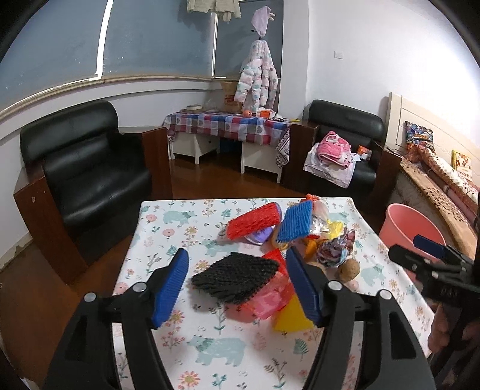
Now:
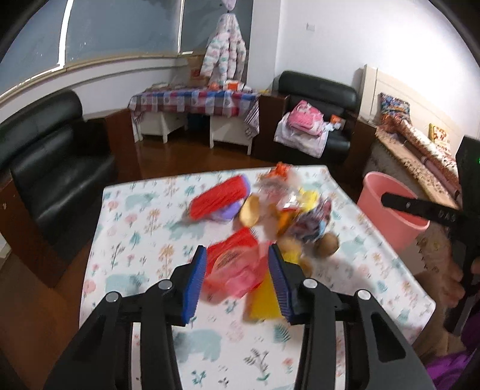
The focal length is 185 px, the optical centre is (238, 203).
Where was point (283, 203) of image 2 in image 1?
[310, 231]
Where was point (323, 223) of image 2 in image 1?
[346, 251]
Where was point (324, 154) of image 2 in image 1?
[351, 185]
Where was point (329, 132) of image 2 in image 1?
[356, 163]
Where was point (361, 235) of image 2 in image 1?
[380, 263]
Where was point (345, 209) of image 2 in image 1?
[367, 238]
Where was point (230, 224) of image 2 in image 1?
[262, 247]
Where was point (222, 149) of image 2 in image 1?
[252, 175]
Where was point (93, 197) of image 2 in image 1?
[121, 208]
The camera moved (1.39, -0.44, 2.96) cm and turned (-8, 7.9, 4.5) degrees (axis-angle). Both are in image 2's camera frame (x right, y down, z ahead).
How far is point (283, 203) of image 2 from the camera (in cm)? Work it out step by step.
Same point in image 1: (310, 231)
Lens distortion: too large to triangulate
Depth by eye ~ 27.2 cm
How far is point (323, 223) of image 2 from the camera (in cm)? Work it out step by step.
Same point in image 1: (346, 251)
Lens distortion: too large to triangulate
Depth by eye ~ 24.8 cm
